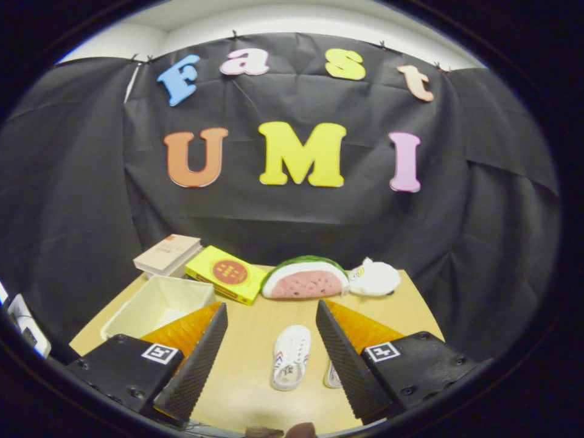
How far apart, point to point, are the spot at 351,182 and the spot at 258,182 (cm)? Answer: That's roughly 38.2 cm.
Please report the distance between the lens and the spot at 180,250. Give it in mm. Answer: 628 mm from the camera.
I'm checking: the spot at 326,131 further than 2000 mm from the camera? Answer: No
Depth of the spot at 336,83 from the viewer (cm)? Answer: About 61.7 cm.
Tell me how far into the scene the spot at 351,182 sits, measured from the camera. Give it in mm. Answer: I'd estimate 765 mm.
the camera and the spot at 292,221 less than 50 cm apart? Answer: No
